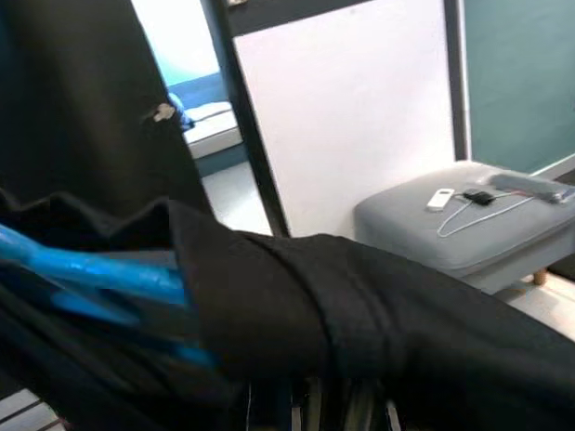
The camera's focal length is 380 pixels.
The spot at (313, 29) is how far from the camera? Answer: about 114.9 cm
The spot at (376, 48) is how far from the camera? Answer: about 123.5 cm
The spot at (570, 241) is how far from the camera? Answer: about 107.5 cm
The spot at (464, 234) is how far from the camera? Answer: about 101.2 cm
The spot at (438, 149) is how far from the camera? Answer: about 140.6 cm
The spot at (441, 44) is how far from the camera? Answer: about 130.9 cm
